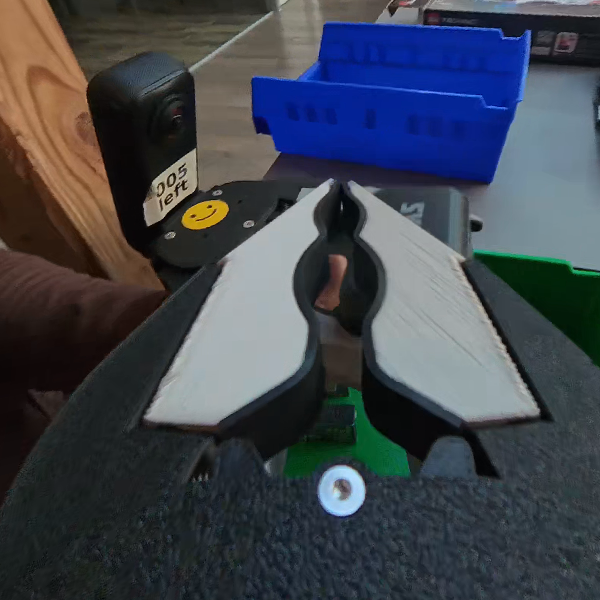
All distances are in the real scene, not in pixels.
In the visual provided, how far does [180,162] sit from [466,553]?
0.208 metres

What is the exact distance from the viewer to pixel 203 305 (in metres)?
0.089

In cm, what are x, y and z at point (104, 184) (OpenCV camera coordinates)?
(-33.1, -20.8, 72.3)

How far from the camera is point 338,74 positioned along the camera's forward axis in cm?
57.2

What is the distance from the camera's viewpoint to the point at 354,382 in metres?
0.161

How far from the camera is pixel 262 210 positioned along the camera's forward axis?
223mm

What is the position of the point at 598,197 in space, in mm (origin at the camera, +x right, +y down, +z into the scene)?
(307, -107, 379)

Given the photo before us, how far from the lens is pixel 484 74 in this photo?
1.595 feet

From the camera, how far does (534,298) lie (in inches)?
13.03

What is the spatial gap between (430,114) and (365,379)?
0.374m

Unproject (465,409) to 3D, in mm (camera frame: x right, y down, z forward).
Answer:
(27, 16, 67)

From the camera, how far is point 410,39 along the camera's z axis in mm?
495

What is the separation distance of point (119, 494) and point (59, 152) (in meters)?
0.710

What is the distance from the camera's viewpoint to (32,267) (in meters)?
0.369

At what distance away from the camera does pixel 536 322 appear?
7.8cm
